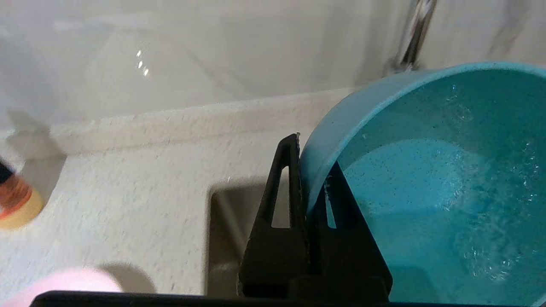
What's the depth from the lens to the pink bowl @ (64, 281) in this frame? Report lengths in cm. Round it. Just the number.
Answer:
26
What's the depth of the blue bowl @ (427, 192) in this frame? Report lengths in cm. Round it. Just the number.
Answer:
16
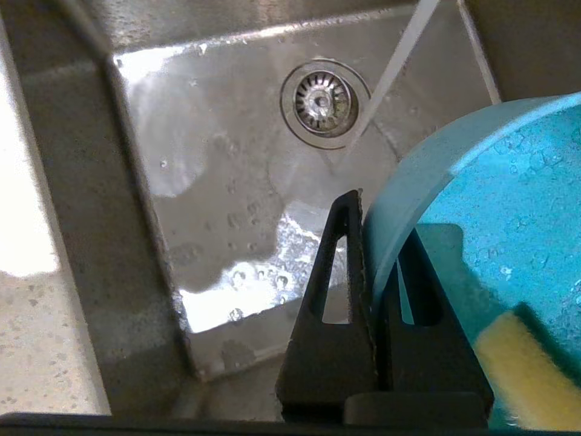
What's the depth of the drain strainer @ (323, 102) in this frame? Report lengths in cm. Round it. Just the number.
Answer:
49
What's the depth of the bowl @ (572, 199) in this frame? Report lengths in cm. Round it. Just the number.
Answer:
14
